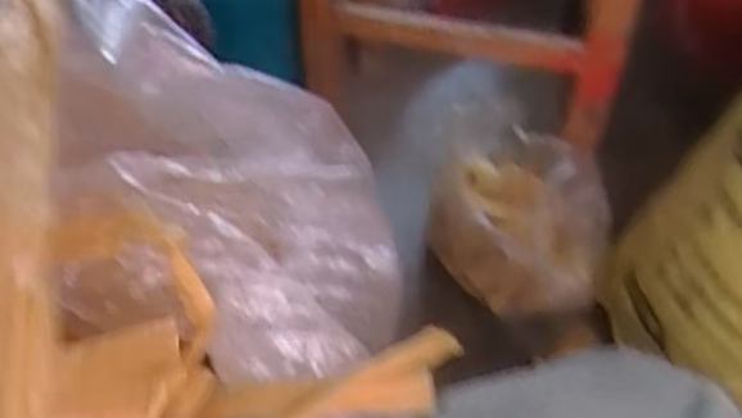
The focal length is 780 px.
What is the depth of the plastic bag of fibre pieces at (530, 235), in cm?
79.1
